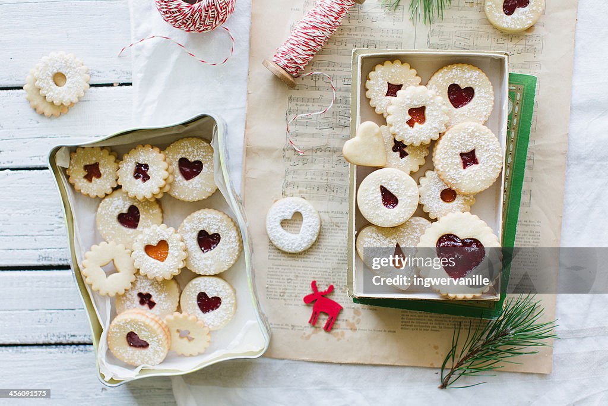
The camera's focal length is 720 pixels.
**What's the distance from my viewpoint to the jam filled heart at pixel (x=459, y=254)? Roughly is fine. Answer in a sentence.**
From the viewpoint of this photo, the jam filled heart at pixel (x=459, y=254) is 614 mm away.

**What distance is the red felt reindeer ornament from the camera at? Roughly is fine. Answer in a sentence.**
From the look of it, the red felt reindeer ornament is 685 mm from the camera.

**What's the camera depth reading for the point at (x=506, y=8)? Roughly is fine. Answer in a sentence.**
The camera is separated from the point at (x=506, y=8) by 668 mm.

